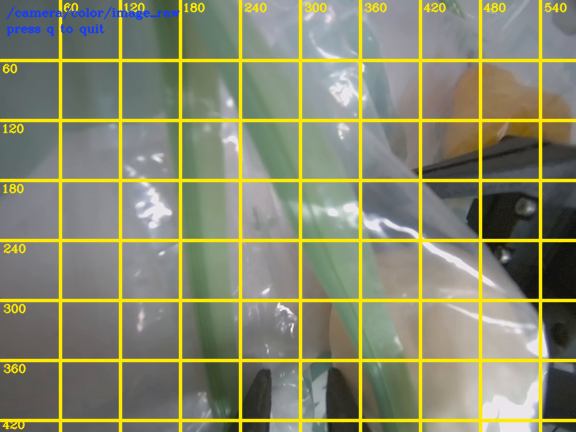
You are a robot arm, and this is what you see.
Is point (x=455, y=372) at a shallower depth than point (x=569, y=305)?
yes
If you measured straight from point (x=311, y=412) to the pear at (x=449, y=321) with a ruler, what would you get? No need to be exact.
roughly 3 inches
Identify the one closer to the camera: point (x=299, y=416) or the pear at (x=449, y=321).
the pear at (x=449, y=321)
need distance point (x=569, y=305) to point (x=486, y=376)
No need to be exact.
roughly 2 inches
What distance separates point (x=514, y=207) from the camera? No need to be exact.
roughly 4 inches
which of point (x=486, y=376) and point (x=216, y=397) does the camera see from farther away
point (x=216, y=397)
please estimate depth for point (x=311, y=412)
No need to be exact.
roughly 4 inches
